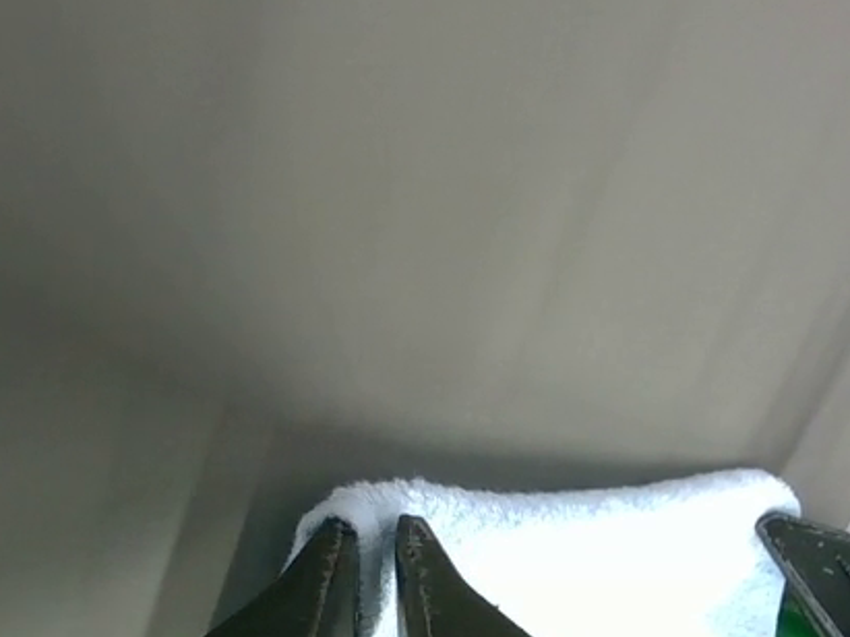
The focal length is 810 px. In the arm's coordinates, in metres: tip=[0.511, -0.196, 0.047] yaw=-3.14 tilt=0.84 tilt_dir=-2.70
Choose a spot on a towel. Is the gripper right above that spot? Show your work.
Towel: at (650, 586)
Going straight down, the gripper lands at: (289, 483)
Offset right in the picture ≈ 0.157 m
Offset up in the picture ≈ -0.118 m
Picture right, in the arm's axes = (cos(yaw), sin(yaw)) = (cos(-3.14), sin(-3.14)) = (-1.000, -0.002)
Picture up, in the arm's axes = (-sin(yaw), cos(yaw)) = (0.002, -1.000)
Move = offset right * picture right + offset up * picture up = 0.157 * (-1.000, -0.002) + (-0.118) * (0.002, -1.000) = (-0.157, 0.118) m
Goal = tip + move = (0.511, -0.196) + (-0.157, 0.118) = (0.354, -0.078) m
Length of the move = sqrt((-0.157)^2 + 0.118^2) = 0.196 m
Lined up (within 0.02 m)? 0.196 >= 0.02, so no
